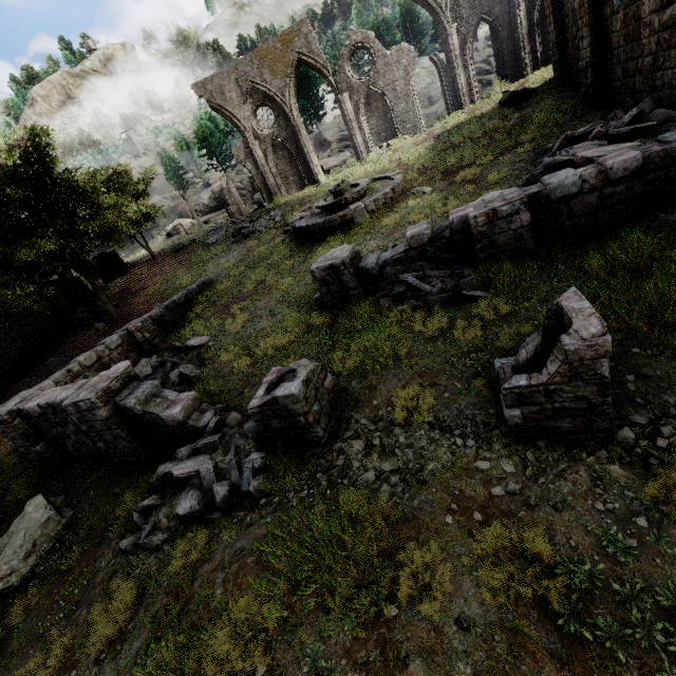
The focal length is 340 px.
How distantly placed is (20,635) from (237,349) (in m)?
7.93

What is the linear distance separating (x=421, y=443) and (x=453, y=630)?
2.60 m

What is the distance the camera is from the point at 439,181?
15.2 metres

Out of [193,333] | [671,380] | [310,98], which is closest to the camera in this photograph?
[671,380]

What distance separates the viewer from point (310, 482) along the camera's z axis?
6074mm

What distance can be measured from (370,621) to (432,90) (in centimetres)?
4162

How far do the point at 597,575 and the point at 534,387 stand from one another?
224 cm

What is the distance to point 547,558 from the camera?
408cm

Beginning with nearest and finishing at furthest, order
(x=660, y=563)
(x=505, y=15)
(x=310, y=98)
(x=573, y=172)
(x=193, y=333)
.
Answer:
(x=660, y=563) → (x=573, y=172) → (x=193, y=333) → (x=505, y=15) → (x=310, y=98)

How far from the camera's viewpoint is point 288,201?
26.6m

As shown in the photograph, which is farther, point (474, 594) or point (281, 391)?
point (281, 391)

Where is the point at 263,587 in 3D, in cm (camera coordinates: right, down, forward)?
(-94, 316, 428)

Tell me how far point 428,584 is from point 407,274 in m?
7.19

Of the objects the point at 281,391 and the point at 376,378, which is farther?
the point at 376,378

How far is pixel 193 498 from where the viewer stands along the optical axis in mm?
6434

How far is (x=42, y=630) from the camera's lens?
21.3 ft

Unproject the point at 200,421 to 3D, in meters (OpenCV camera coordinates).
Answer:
(-3.33, 2.03, 8.16)

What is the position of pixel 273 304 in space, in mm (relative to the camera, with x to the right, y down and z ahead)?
(-2569, -1316, 13367)

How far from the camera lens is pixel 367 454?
6211 millimetres

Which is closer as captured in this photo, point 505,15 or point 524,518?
point 524,518

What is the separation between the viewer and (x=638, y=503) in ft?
14.1

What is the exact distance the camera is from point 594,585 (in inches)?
155

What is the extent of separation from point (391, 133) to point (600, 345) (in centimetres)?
2656
